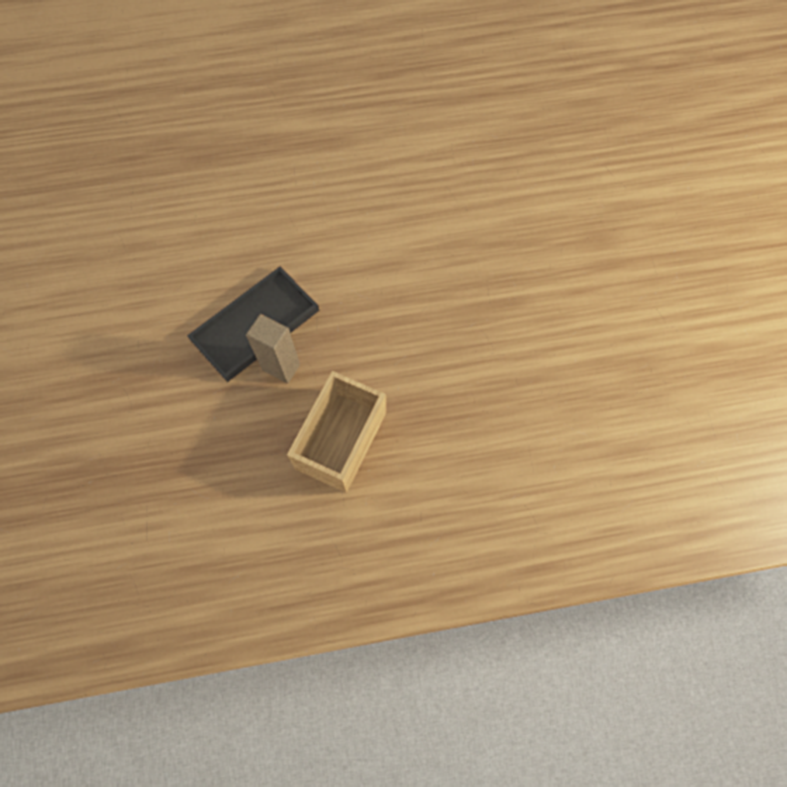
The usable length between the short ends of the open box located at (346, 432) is 6.9cm.
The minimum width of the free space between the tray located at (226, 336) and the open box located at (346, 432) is 6.9cm.
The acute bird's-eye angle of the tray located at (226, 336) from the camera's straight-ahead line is 47 deg.
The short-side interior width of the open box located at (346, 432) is 4.0cm.
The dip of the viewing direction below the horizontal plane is 69 deg.
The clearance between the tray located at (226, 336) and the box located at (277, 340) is 0.5cm.
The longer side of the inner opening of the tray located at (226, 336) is 9.8cm.
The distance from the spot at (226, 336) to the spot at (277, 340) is 9.9cm.
